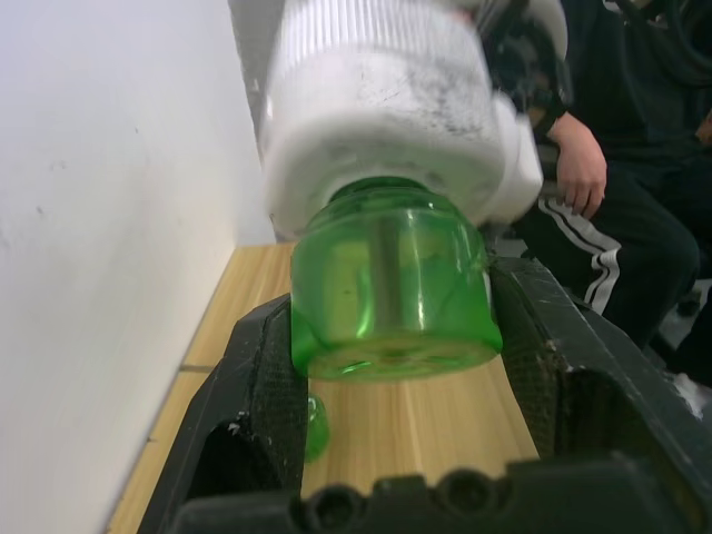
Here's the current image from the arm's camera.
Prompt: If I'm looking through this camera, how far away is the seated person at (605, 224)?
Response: Around 859 mm

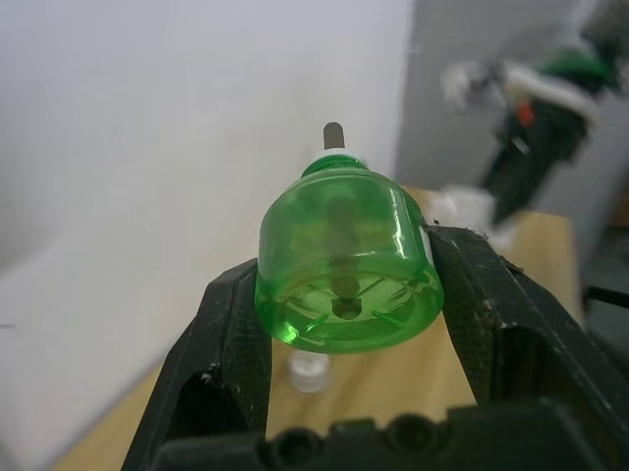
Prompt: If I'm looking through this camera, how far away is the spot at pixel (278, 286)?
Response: Around 81 mm

